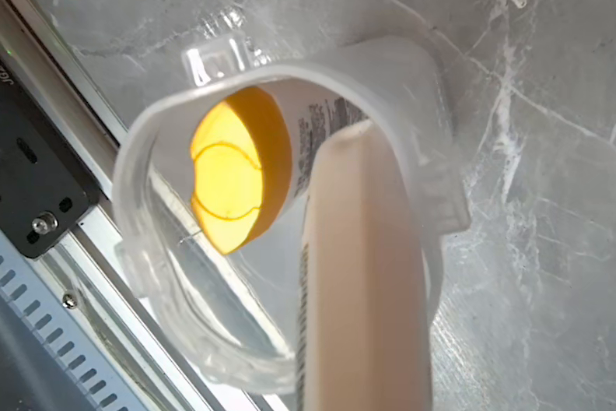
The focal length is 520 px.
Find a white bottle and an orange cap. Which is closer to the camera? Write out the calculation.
White bottle: at (365, 333), depth ≈ 8.1 cm
Orange cap: at (234, 177), depth ≈ 13.8 cm
Depths: 8.1 < 13.8
Closer: white bottle
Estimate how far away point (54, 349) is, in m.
0.346
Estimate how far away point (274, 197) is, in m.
0.142
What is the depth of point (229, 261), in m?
0.295
